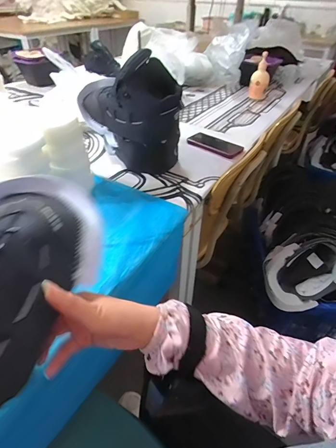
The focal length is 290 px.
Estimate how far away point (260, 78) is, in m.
1.066
